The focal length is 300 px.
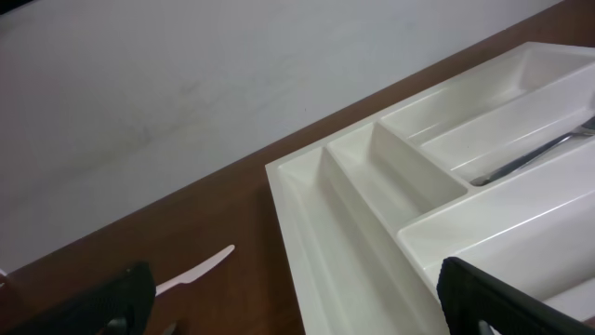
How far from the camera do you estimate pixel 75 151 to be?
0.554m

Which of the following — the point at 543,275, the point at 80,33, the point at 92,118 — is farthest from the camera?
the point at 92,118

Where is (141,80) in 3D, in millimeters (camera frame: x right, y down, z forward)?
(-279, -156, 533)

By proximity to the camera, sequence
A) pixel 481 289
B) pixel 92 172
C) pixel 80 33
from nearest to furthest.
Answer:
pixel 481 289 < pixel 80 33 < pixel 92 172

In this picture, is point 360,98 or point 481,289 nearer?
point 481,289

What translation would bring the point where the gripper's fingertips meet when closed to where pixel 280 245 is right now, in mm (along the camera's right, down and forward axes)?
(-21, 60, 275)

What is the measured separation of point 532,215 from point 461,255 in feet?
0.248

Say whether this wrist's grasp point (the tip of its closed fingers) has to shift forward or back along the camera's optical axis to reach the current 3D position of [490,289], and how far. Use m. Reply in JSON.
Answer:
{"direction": "back", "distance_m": 0.024}

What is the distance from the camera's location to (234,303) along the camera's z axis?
32.4 centimetres

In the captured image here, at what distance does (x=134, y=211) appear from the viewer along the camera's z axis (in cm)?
62.6

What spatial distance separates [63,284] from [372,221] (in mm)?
521

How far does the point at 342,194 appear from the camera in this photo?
396mm

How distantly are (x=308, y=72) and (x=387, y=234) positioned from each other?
41.4 centimetres

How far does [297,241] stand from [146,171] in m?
0.428

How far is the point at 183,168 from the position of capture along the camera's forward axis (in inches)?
24.08

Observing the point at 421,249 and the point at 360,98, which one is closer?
the point at 421,249

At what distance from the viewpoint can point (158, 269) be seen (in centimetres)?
42.6

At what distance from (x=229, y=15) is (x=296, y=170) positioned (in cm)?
30.8

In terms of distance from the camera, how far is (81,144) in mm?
551

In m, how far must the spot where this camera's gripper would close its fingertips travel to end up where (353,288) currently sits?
0.214

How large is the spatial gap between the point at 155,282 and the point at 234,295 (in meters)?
0.143

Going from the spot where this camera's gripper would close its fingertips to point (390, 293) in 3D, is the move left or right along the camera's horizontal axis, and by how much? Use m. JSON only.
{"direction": "right", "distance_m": 0.082}

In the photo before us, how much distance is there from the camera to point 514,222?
27.3cm

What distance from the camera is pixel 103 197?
59.8 centimetres

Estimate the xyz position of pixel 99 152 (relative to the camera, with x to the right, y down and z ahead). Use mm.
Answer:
(-374, -31, 563)

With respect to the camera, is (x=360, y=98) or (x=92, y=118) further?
(x=360, y=98)

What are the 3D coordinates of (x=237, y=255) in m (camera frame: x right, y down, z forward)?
(-0.078, 0.111, 0.387)
